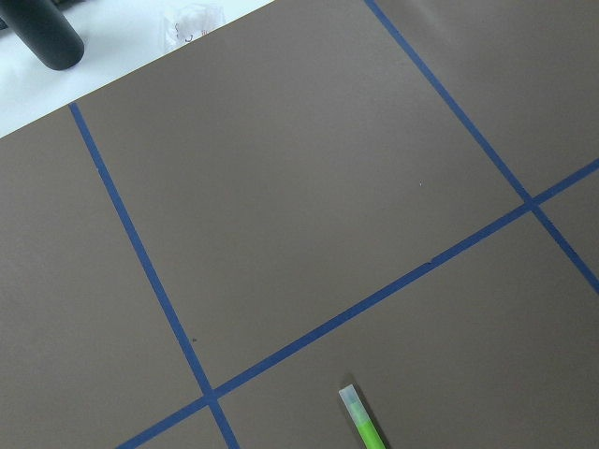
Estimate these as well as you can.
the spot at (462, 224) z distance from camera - 48.3 centimetres
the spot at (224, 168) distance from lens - 51.8 centimetres
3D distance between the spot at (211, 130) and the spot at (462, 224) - 31.5 centimetres
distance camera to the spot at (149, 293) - 47.9 centimetres
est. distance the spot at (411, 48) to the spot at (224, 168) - 28.2 centimetres
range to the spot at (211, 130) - 53.3 centimetres
